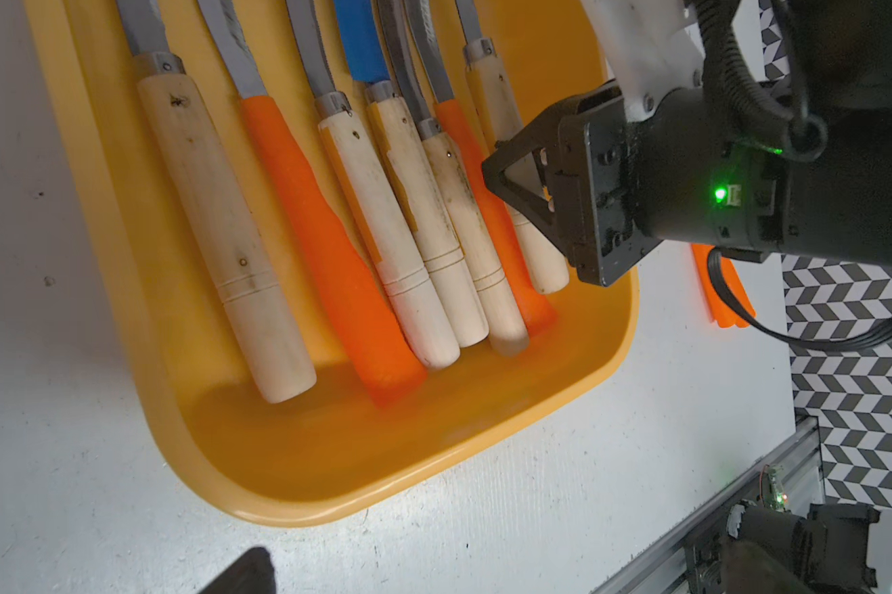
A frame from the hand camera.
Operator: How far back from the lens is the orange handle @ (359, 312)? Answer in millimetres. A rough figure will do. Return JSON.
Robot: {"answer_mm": 221}
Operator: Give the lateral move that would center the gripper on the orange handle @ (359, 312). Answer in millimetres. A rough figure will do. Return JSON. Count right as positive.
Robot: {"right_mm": -51}
